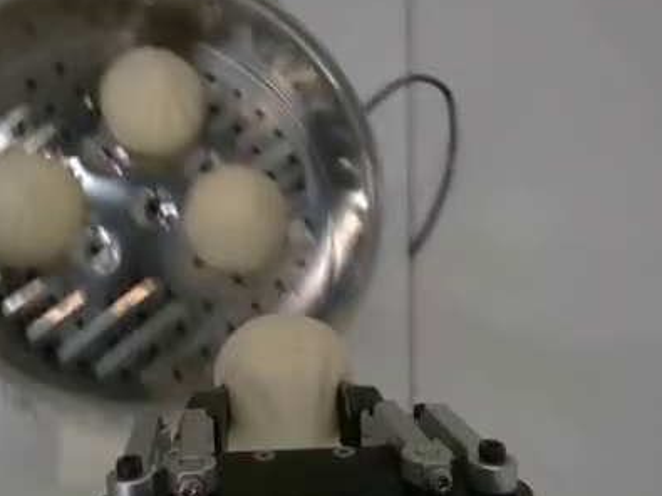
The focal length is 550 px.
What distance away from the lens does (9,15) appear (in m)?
0.33

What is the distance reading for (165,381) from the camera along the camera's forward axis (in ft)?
1.18

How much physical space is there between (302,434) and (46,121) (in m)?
0.29

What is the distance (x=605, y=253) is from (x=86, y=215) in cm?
67.2

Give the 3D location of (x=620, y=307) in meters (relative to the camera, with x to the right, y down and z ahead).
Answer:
(0.372, 0.079, 0.767)

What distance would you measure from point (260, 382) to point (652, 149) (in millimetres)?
837

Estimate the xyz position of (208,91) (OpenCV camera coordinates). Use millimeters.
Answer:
(-92, -116, 408)

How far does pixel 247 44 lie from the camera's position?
0.40 metres

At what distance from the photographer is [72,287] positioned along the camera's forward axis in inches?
13.97

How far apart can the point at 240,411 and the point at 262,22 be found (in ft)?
0.91

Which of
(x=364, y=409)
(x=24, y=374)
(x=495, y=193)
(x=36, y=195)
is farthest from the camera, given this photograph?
(x=495, y=193)

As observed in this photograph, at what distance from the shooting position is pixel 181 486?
14.1cm

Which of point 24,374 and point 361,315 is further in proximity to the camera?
point 361,315

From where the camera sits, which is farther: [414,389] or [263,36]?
[414,389]

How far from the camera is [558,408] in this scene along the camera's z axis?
687 millimetres

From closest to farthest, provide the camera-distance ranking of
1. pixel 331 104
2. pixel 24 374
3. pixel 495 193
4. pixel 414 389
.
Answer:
1. pixel 24 374
2. pixel 331 104
3. pixel 414 389
4. pixel 495 193

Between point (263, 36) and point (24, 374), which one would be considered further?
point (263, 36)

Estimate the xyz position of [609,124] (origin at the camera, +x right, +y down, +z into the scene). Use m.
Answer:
(0.388, -0.172, 0.844)

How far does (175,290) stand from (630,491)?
0.62 metres

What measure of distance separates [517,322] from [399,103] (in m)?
0.30

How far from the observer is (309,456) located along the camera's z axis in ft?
0.52

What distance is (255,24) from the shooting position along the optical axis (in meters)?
0.39

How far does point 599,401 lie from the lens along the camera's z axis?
712mm
